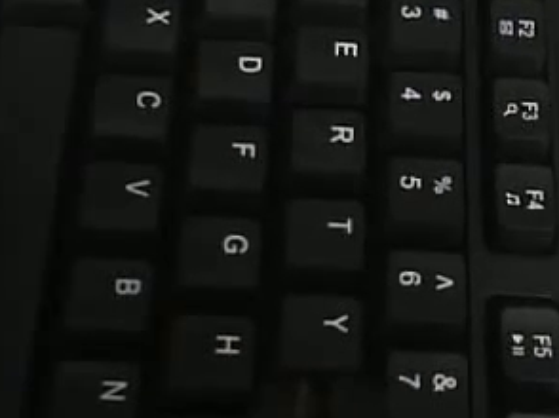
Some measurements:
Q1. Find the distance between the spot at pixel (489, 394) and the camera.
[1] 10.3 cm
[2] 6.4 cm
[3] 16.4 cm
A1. [3] 16.4 cm

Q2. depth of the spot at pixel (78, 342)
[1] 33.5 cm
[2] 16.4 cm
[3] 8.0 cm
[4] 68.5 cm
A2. [2] 16.4 cm

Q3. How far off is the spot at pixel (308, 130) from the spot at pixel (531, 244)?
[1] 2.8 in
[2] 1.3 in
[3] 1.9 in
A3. [3] 1.9 in

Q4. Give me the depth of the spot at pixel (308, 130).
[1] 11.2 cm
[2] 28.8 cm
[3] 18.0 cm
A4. [3] 18.0 cm

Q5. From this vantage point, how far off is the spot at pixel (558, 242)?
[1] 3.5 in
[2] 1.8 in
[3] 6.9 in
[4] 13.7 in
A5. [3] 6.9 in

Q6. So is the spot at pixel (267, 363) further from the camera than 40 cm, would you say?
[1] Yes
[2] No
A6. [2] No

